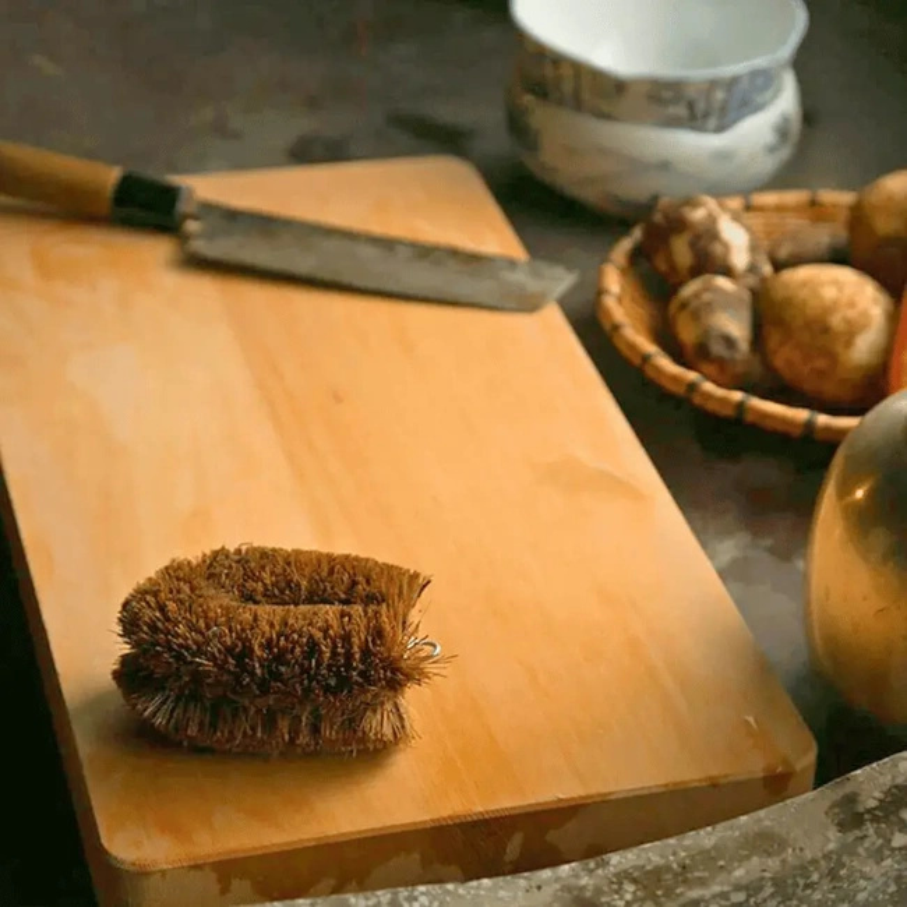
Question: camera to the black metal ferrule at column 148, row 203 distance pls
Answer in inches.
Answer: 40.8 inches

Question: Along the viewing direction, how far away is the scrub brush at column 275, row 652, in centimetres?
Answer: 76.0 centimetres

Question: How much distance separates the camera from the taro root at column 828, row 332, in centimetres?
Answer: 96.4 centimetres

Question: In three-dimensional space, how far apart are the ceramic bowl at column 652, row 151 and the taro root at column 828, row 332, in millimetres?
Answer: 170 millimetres

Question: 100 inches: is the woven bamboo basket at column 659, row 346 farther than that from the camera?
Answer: No

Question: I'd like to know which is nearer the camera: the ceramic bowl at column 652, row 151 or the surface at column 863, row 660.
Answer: The surface at column 863, row 660

